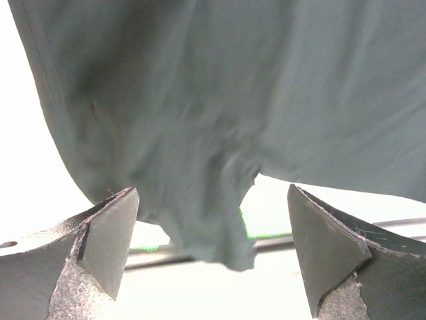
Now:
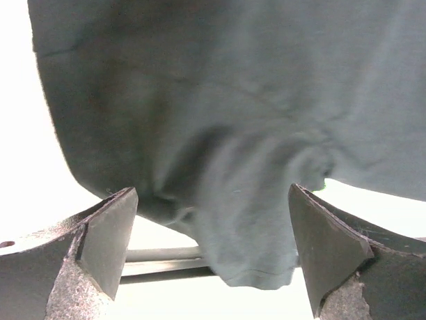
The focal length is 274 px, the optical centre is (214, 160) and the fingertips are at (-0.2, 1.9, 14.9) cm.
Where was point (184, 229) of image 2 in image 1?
[154, 223]
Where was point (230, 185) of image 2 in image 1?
[183, 186]
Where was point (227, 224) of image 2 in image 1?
[188, 219]
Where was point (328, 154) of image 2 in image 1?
[255, 158]
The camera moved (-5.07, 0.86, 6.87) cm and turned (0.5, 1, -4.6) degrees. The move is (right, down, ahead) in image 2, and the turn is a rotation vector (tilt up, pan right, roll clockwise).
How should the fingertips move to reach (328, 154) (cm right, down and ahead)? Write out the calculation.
In image 1: (255, 158)
Lens distortion: small
Corrected for the turn = (255, 158) rotated by (-0.5, -1, 4.6) degrees = (250, 163)
Parallax in x = 250 − 328 = -78 px
Pixels from centre = 250 − 214 = 36 px
Depth = (focal length × move right − pixels from centre × move ahead) / parallax = (274 × (-5.07) − 36 × 6.87) / (-78) = (-1389.18 − 247.32) / (-78) = -1636.5 / (-78) = 21.0 cm
Right of the camera = (x − centre x) × depth / focal length = (328 − 214) × 21.0 / 274 = 8.7 cm
Down from the camera = (y − centre y) × depth / focal length = (154 − 160) × 21.0 / 274 = -0.5 cm
Offset = (right, down, depth) − fingertips = (8.7, -0.5, 21.0) − (-0.2, 1.9, 14.9) = (8.9, -2.4, 6.1) cm
Between the fingers? no
